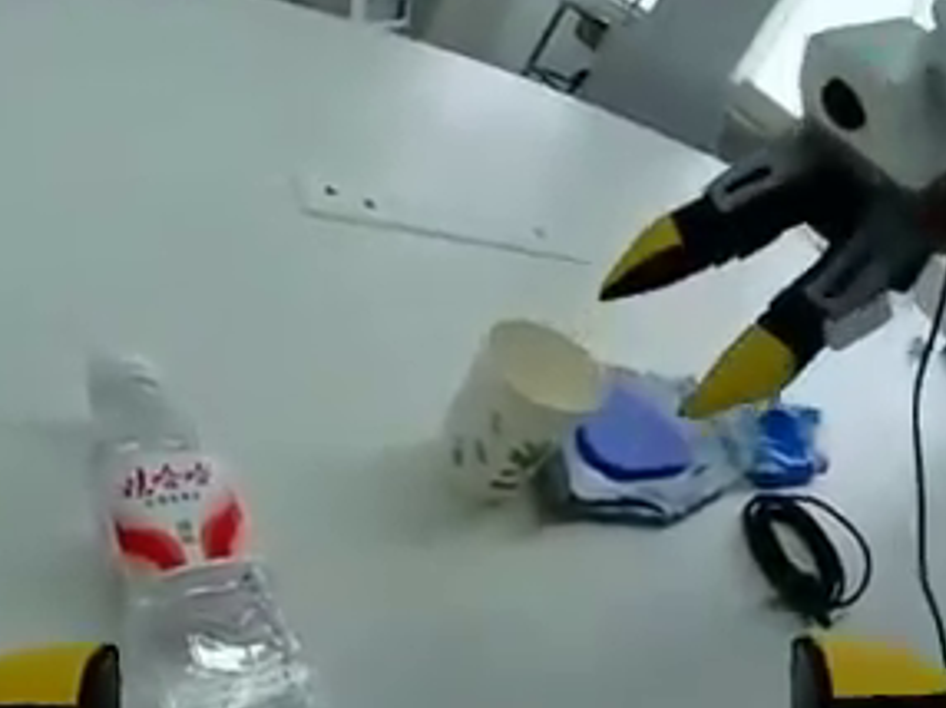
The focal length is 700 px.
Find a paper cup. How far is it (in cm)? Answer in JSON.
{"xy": [537, 382], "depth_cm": 33.2}
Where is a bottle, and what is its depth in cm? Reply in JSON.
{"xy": [213, 646], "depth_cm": 20.2}
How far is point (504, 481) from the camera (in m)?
0.359
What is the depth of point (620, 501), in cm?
40.7
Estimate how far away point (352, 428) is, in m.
0.366
